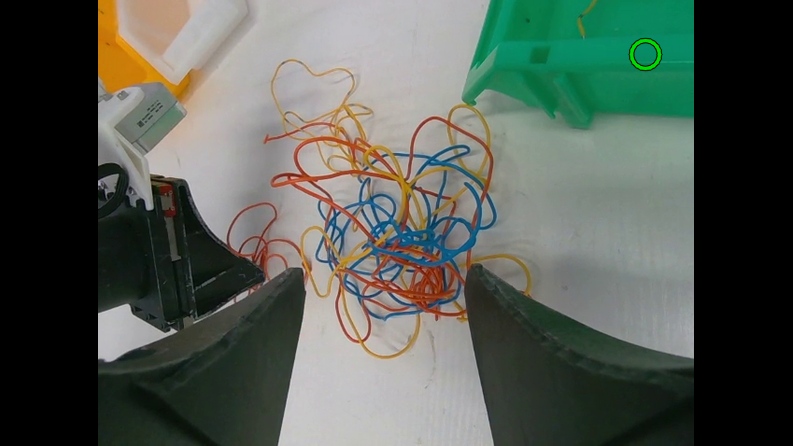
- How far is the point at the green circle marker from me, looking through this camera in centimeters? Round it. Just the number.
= 13
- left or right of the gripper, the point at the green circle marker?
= right
